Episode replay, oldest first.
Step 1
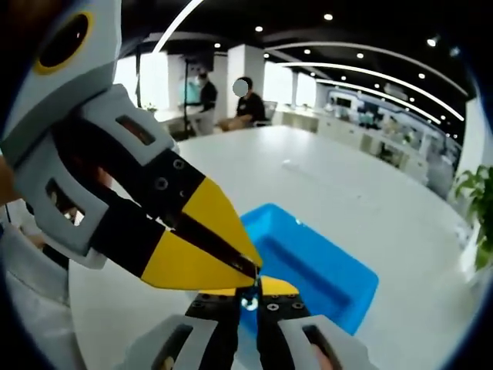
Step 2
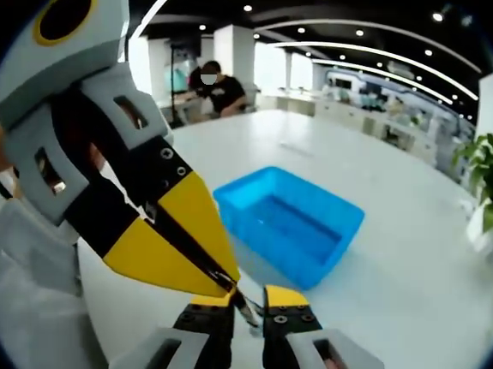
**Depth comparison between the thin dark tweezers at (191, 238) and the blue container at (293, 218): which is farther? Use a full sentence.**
When the thin dark tweezers at (191, 238) and the blue container at (293, 218) are compared by camera distance, the farther is the blue container.

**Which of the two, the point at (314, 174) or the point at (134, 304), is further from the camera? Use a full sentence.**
Of the pair the point at (314, 174) and the point at (134, 304), the one farther out is the point at (314, 174).

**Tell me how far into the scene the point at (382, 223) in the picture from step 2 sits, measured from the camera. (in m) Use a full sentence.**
The point at (382, 223) in the picture from step 2 has a depth from the camera of 0.256 meters.

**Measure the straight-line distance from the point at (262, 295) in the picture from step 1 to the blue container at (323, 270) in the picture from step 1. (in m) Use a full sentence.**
The blue container at (323, 270) in the picture from step 1 lies at a distance from the point at (262, 295) in the picture from step 1 of about 0.128 meters.

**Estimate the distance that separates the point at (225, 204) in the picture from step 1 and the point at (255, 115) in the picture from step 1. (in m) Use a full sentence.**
distance from the point at (225, 204) in the picture from step 1 to the point at (255, 115) in the picture from step 1 is roughly 1.829 meters

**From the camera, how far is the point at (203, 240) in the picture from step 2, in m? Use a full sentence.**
Measured from the camera, the point at (203, 240) in the picture from step 2 is 0.067 meters away.

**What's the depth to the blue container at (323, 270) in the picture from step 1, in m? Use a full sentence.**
The depth of the blue container at (323, 270) in the picture from step 1 is 0.169 meters.

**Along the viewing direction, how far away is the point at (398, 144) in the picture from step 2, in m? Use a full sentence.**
The depth of the point at (398, 144) in the picture from step 2 is 3.010 meters.

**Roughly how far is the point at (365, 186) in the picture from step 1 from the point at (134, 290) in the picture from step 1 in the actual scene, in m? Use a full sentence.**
The distance of the point at (365, 186) in the picture from step 1 from the point at (134, 290) in the picture from step 1 is about 0.562 meters.

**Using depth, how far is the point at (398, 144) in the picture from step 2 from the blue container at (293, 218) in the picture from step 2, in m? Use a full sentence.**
The estimated distance from the blue container at (293, 218) in the picture from step 2 to the point at (398, 144) in the picture from step 2 is 4.471 meters.

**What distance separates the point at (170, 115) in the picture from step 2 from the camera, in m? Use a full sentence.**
The camera sees the point at (170, 115) in the picture from step 2 at a depth of 2.086 meters.

